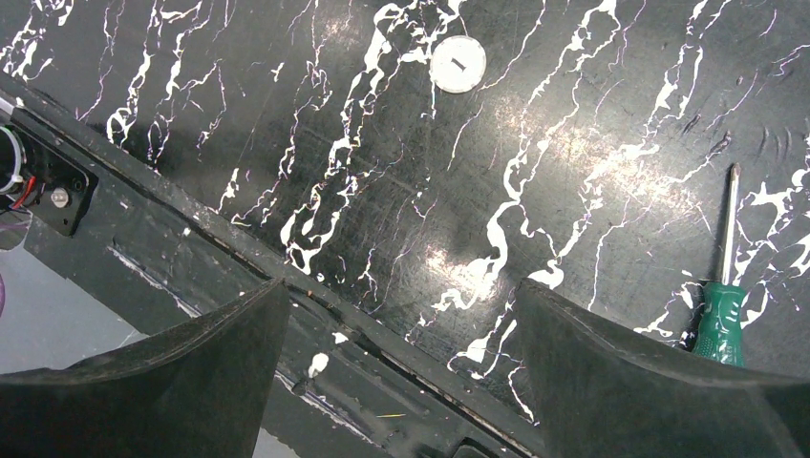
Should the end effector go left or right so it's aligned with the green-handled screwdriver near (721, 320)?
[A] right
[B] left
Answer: [A] right
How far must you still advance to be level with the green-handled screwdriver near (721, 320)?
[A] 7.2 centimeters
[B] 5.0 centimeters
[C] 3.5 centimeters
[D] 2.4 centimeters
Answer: [C] 3.5 centimeters
